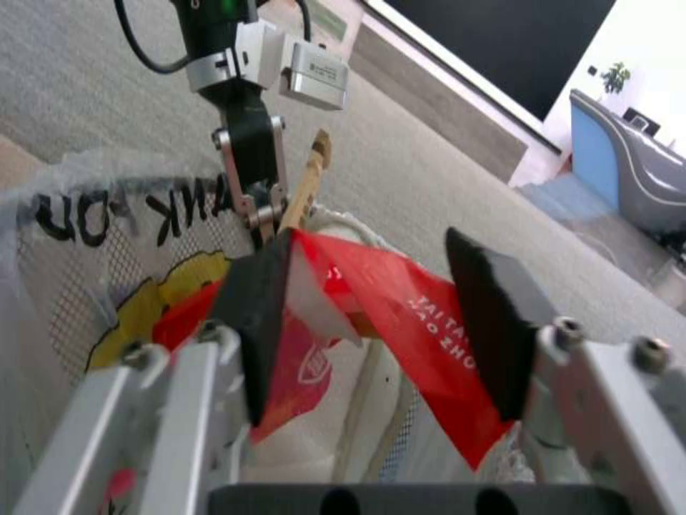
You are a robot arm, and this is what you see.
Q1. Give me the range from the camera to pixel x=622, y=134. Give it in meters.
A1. about 3.914 m

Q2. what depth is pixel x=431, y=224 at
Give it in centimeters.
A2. about 141.9 cm

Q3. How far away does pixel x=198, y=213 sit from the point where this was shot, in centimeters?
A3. about 21.8 cm

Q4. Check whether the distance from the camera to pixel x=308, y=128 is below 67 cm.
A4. no

